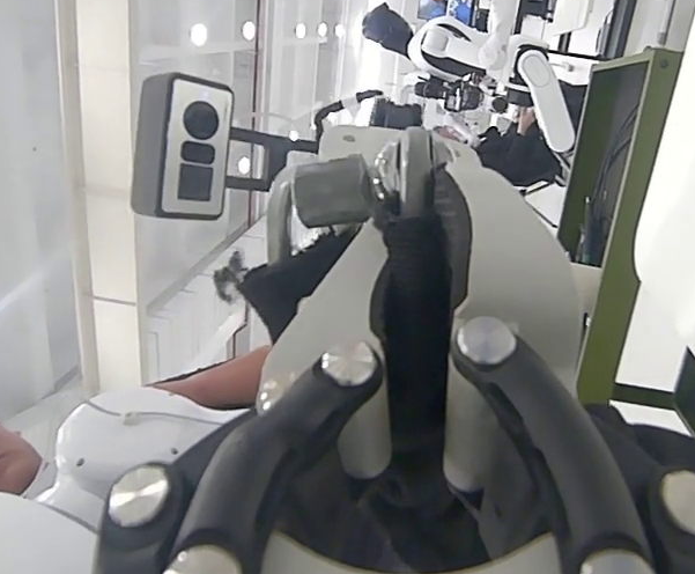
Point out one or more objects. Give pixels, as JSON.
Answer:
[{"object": "lock", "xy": [328, 192]}]

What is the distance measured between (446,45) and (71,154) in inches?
111.15

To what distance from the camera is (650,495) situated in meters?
0.07

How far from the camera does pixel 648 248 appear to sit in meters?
0.56

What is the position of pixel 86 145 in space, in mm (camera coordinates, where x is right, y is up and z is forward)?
(-1844, 1005, 4039)

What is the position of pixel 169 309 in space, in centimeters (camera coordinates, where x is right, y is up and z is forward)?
(-153.2, -18.5, 508.9)

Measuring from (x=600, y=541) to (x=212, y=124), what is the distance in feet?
0.79

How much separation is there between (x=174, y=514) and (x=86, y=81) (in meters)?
4.44

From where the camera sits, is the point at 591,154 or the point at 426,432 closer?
the point at 426,432

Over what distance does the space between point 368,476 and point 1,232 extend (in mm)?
4459

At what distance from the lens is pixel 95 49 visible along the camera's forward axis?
3795 mm

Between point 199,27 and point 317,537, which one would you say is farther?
point 199,27

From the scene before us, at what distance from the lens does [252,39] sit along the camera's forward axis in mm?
5504

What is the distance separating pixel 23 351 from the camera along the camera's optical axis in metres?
4.32

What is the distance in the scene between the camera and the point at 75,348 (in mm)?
4755

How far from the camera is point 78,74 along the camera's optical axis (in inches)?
152.40

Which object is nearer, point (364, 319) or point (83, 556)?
point (364, 319)

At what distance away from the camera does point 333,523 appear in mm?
89
